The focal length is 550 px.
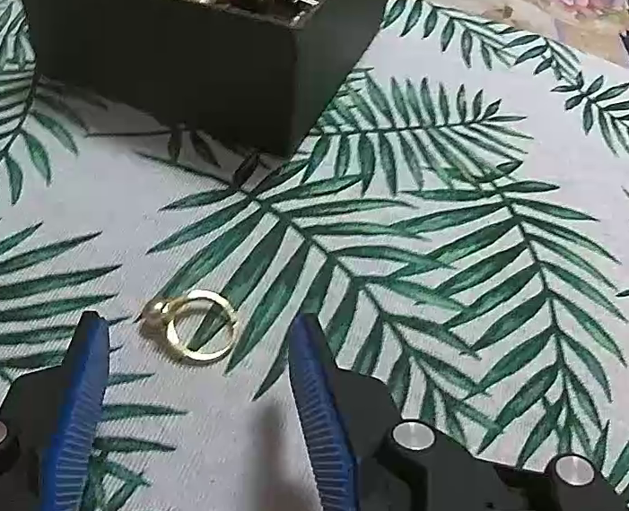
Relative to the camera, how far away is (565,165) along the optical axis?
0.724ft

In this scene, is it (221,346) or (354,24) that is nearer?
(221,346)

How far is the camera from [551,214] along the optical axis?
20.0cm

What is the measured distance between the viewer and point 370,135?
216 millimetres

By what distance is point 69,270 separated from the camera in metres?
0.160

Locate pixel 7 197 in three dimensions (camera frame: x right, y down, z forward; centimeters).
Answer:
(-10.9, -1.9, 17.5)

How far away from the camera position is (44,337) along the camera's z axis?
145 millimetres

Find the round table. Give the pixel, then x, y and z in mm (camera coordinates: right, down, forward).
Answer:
(607, 306), at (104, 20, 176)

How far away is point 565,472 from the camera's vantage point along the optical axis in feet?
0.256

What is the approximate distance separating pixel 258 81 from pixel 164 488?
128mm

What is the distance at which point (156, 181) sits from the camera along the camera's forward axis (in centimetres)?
18.8

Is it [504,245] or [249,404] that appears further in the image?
[504,245]

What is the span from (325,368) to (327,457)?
2.0cm

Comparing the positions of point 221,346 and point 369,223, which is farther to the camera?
point 369,223

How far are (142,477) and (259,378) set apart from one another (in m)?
0.041

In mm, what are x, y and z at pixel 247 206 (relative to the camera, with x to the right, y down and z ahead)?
(-23, -16, 186)

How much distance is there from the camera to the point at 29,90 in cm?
21.3

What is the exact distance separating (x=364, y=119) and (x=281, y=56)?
0.065 m
